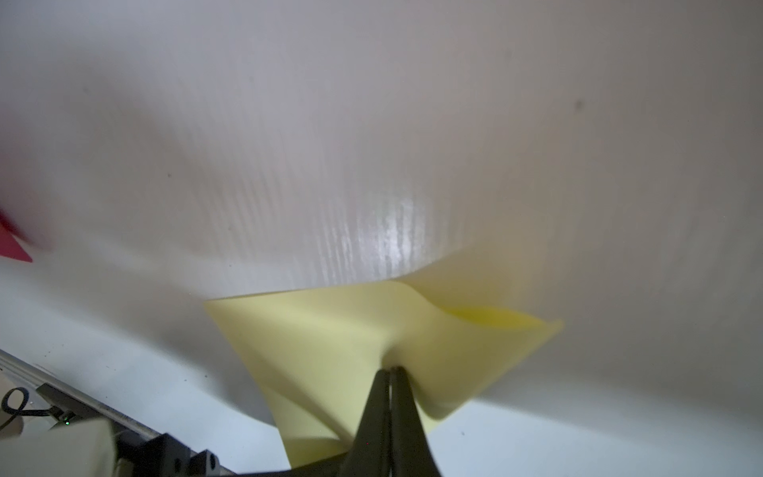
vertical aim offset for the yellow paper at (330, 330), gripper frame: up by 17 mm
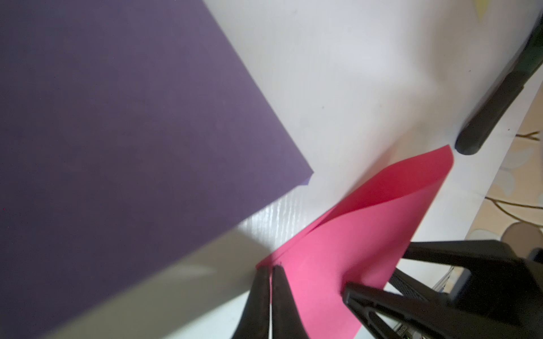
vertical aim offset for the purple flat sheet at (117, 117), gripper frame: up by 77 mm
